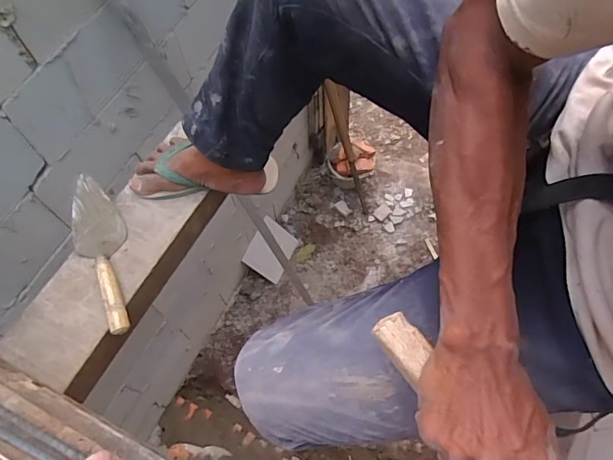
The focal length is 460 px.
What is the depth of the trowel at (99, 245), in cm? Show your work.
Edges: (104, 191), (109, 331)
Physical size ≈ 23.6 cm
Size in pixels = √((109 - 104)² + (331 - 191)²) = 140 px
Distance = focal length · physical size / size in pixels = 460 · 23.6 / 140 = 77.5 cm
